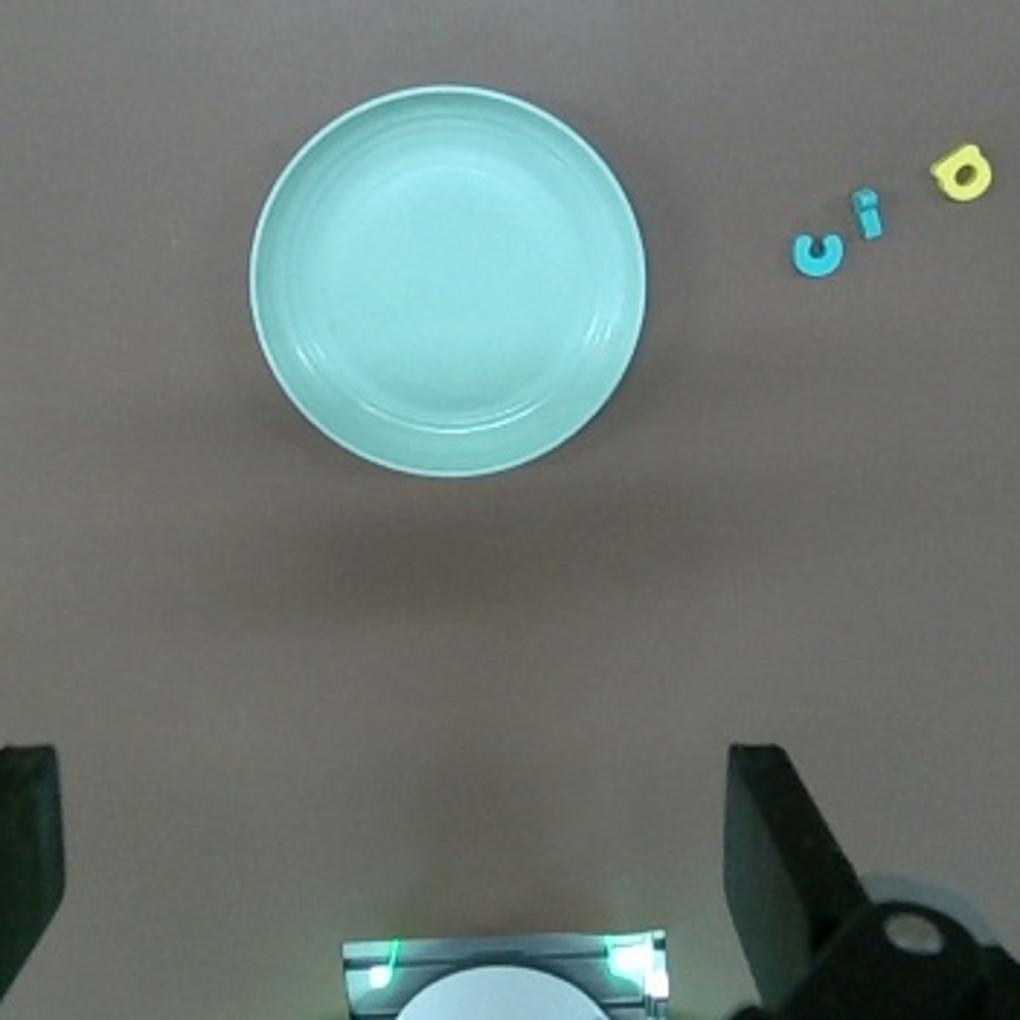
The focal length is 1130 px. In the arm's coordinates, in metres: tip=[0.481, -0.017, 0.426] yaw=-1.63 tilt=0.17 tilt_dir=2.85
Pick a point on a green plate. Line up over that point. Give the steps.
Green plate: at (448, 260)
Spot straight below the gripper: (478, 258)
Error right in the image ≈ -0.015 m
Error up in the image ≈ -0.001 m
Image right, in the arm's axes = (cos(yaw), sin(yaw)) = (cos(-1.63), sin(-1.63)) = (-0.059, -0.998)
Image up, in the arm's axes = (-sin(yaw), cos(yaw)) = (0.998, -0.059)
Move = error right × image right + error up × image up = -0.015 × (-0.059, -0.998) + (-0.001) × (0.998, -0.059) = (0.000, 0.015) m
Target = tip + move = (0.481, -0.017) + (0.000, 0.015) = (0.481, -0.002) m
Distance to move = √(0.000² + 0.015²) = 0.015 m
Already lined up (within 0.02 m)? 0.015 < 0.02, so yes
